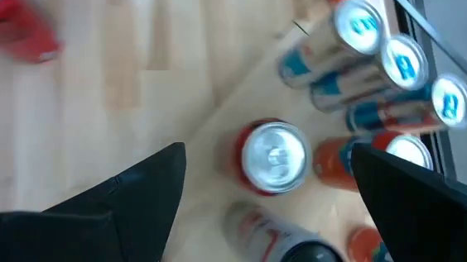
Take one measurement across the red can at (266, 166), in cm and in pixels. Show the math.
Real span ≈ 5.9 cm
Endpoints: (254, 191), (288, 123)
Span in pixels = √((288 − 254)² + (191 − 123)²) = 76 px
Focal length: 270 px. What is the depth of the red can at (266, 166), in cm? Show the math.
Depth = focal length × real span / span in pixels = 270 × 5.9 / 76 = 21.0 cm
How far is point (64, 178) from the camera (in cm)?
30.9
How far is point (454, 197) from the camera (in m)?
0.06
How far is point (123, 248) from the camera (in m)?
0.06
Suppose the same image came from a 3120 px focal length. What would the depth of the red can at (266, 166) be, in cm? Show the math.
Depth = focal length × real span / span in pixels = 3120 × 5.9 / 76 = 242.2 cm
